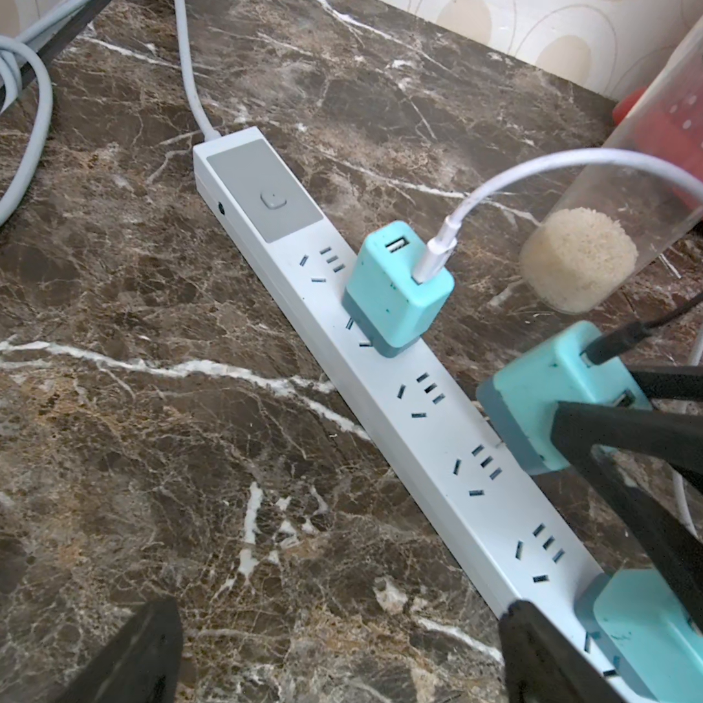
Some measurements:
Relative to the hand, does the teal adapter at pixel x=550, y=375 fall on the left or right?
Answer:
Right
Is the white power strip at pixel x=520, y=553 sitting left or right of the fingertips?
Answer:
Right
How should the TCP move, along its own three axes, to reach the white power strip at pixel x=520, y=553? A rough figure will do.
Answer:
0.08 m to the right, 0.06 m down, 0.08 m forward
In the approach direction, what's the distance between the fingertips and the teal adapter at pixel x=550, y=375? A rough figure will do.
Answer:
0.07 m
